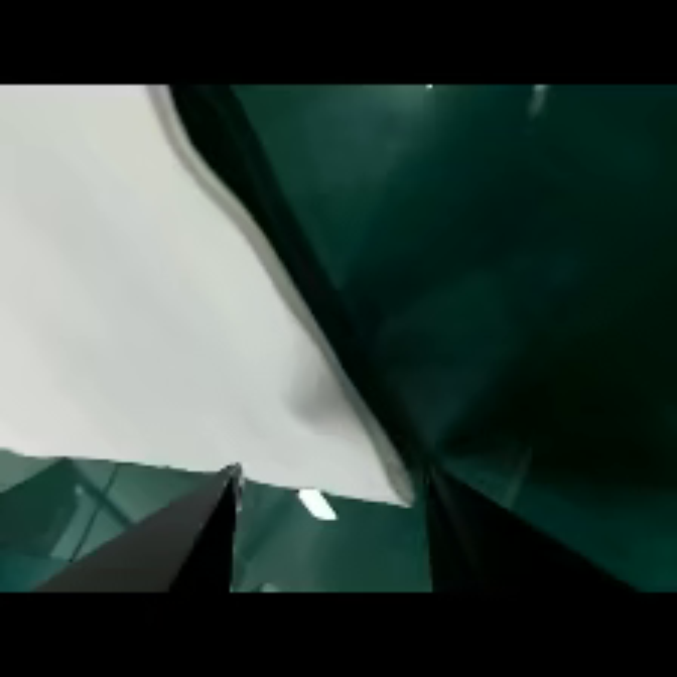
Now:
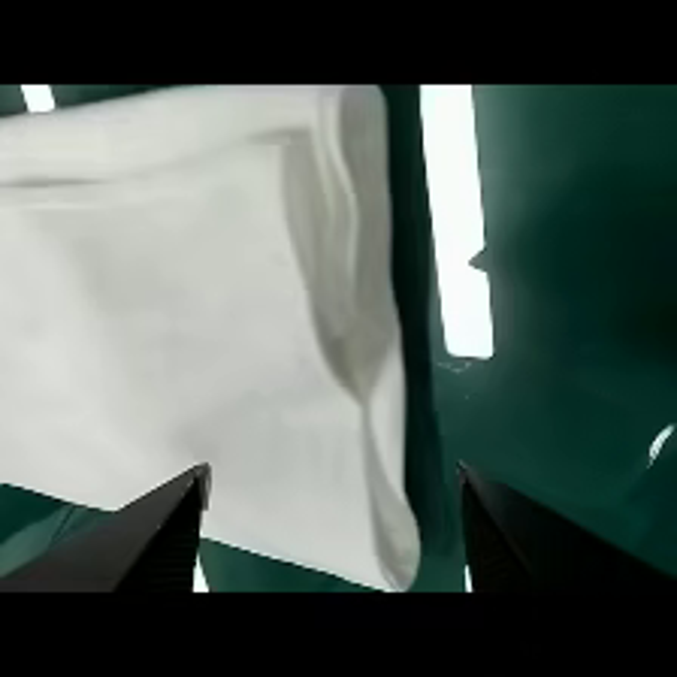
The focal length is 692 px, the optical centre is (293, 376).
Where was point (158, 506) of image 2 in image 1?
on the gripper
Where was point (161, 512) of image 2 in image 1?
on the gripper
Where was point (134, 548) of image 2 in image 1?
on the gripper
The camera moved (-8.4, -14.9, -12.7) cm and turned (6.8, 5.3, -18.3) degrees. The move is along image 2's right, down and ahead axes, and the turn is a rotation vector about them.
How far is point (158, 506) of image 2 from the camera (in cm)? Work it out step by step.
Match in image 1: it moves with the camera, so can't triangulate
Depth ≈ 14.0 cm
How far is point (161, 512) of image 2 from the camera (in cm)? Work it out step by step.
Match in image 1: it moves with the camera, so can't triangulate
Depth ≈ 13.7 cm
